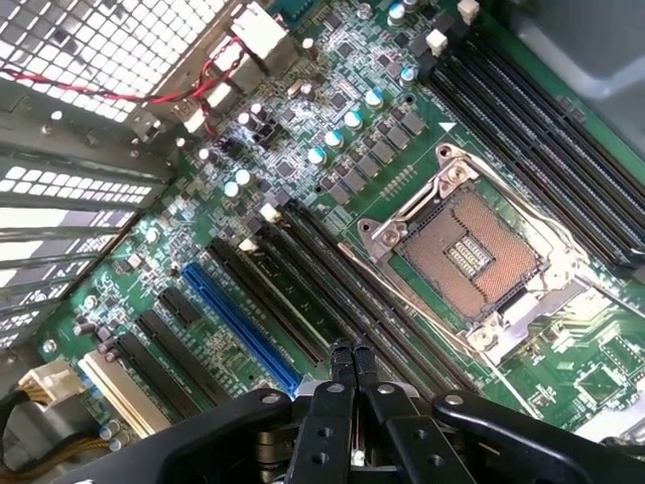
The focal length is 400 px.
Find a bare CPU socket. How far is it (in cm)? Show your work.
Position in the image: (472, 253)
Opposite edges: (430, 214), (509, 297)
Apparent size = √((509 − 430)² + (297 − 214)²) = 115 px
Physical size ≈ 5.8 cm
Depth = focal length × physical size ÷ apparent size = 400 × 5.8 ÷ 115 = 20.2 cm
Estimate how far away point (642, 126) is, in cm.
17.7
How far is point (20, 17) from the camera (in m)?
0.12
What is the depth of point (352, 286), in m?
0.21
